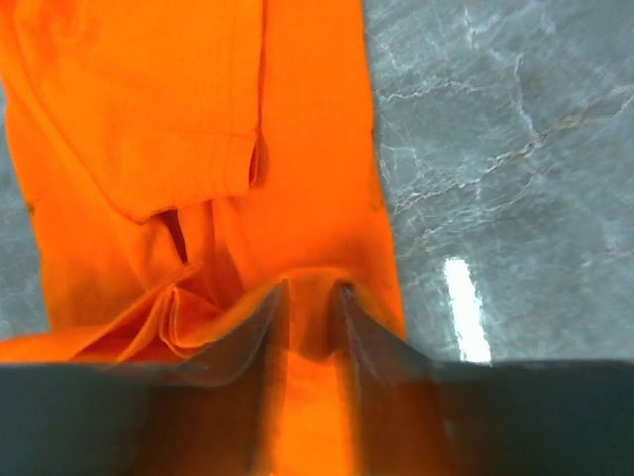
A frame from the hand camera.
How should I move, left or right, to get my gripper in line with the orange cloth located at (190, 143)? Answer in JSON. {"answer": "left"}
